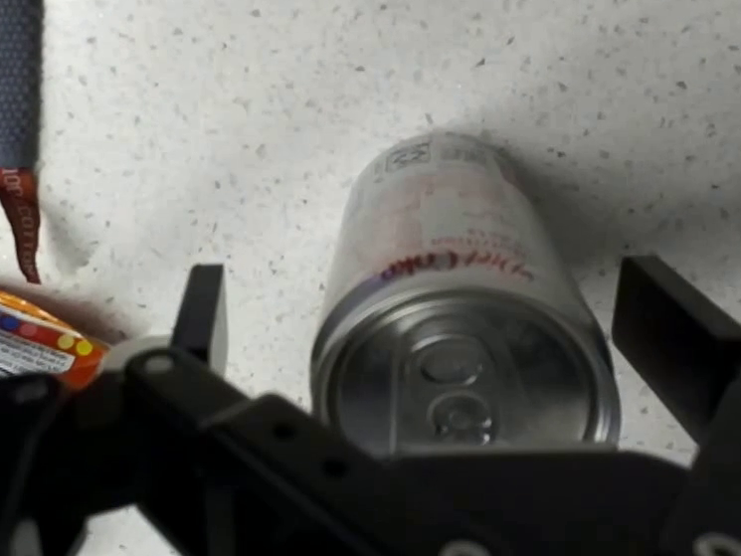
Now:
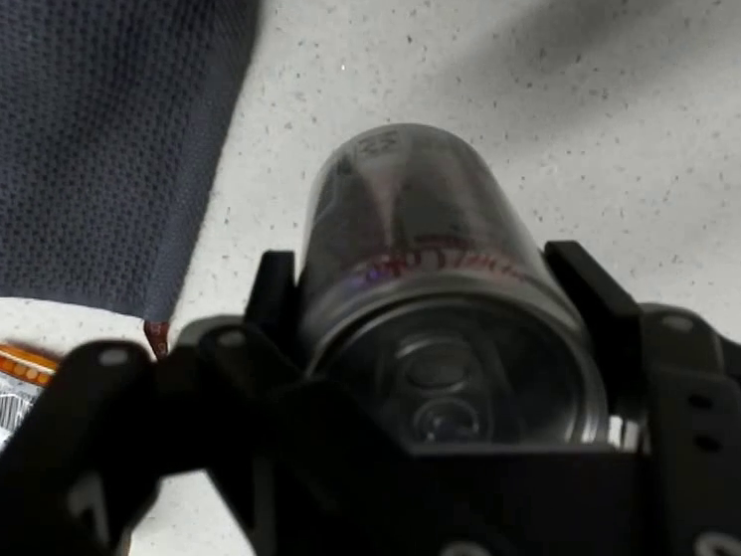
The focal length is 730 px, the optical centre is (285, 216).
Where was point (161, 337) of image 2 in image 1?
[27, 199]
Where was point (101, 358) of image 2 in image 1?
on the gripper
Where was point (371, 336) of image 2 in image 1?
moved
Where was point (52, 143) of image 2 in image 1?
out of view
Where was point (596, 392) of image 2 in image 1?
on the gripper
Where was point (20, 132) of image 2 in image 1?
out of view
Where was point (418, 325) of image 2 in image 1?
moved
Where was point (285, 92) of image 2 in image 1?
out of view
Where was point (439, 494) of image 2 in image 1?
on the gripper
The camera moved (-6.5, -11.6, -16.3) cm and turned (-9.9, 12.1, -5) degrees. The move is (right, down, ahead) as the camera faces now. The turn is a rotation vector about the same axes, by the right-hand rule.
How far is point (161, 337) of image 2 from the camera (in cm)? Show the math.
Match in image 1: (27, 199)
Lens distortion: small
Without the rotation = (27, 199) rotated by (9.9, -12.1, 5) degrees = (-164, 29)
Shift in x = -164 - 161 = -325 px
Pixels from centre = -164 - 285 = -449 px
Depth = (focal length * move right - pixels from centre * move ahead) / shift = (730 * (-6.5) - (-449) * (-16.3)) / (-325) = (-4745 - 7318.7) / (-325) = -12063.7 / (-325) = 37.1 cm
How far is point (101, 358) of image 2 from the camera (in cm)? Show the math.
Match in image 1: it moves with the camera, so can't triangulate
Depth by eye ≈ 11.5 cm
